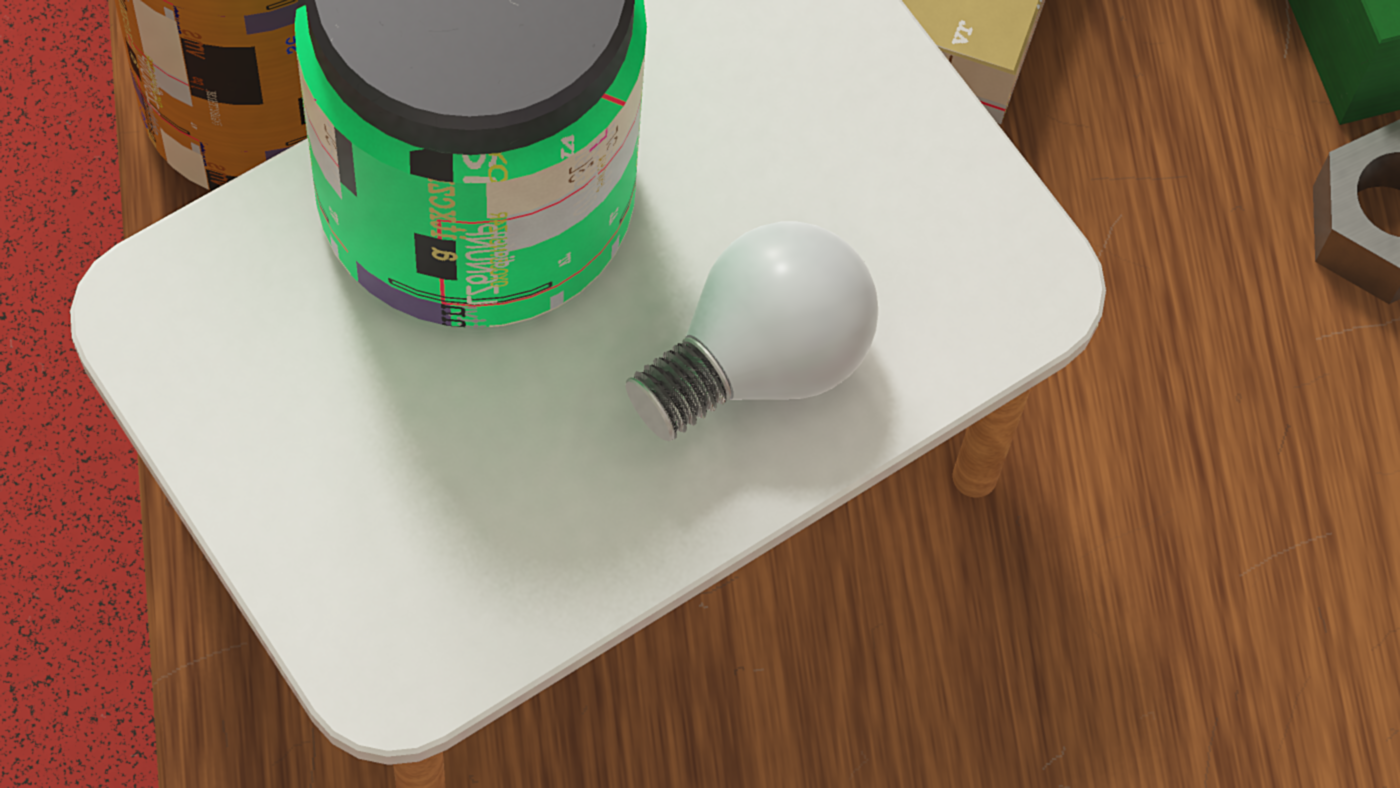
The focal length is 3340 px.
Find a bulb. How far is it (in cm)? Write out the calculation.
Location: (764, 327)
Edges: (723, 251), (769, 398)
Apparent size = √((769 - 723)² + (398 - 251)²) = 154 px
True size ≈ 3.3 cm
Depth = focal length · true size / apparent size = 3340 · 3.3 / 154 = 71.6 cm
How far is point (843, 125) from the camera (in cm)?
77.1
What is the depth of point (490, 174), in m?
0.673
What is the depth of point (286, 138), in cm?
83.7
